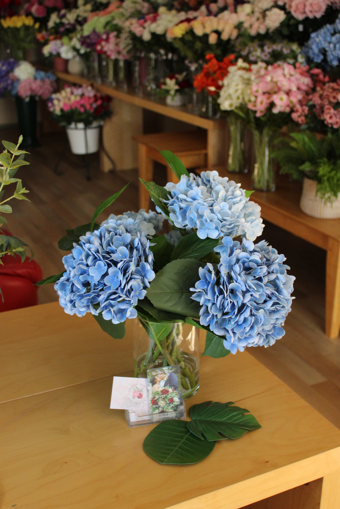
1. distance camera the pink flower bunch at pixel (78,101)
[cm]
447.1cm, roughly.
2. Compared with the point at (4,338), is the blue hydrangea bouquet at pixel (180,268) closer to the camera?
Yes
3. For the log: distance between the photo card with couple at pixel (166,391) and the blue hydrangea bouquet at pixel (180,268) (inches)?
It's about 9.6in.
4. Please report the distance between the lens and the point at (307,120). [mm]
Somewhere near 2700mm.
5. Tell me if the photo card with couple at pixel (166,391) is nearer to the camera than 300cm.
Yes
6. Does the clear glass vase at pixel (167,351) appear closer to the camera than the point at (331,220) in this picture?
Yes
